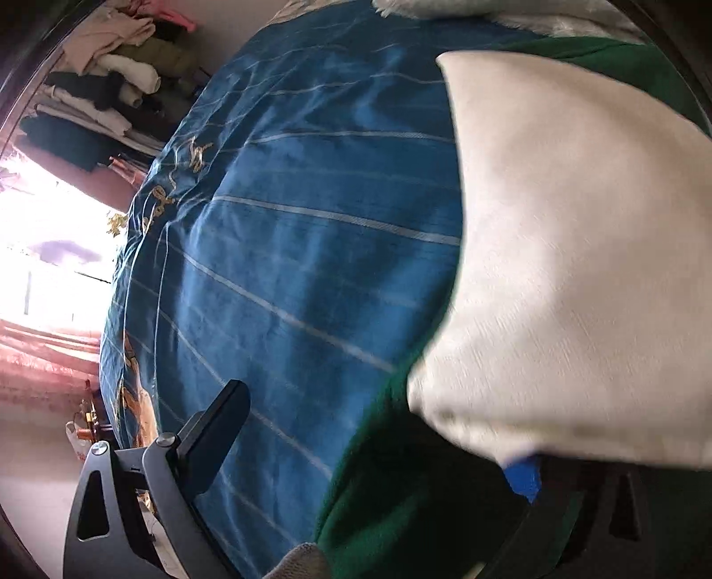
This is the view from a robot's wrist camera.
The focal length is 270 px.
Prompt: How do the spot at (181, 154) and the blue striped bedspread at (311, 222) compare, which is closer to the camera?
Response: the blue striped bedspread at (311, 222)

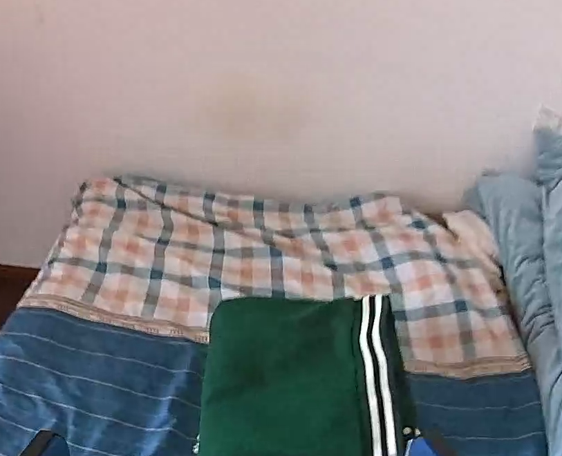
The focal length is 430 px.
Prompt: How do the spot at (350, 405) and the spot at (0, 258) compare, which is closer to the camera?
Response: the spot at (350, 405)

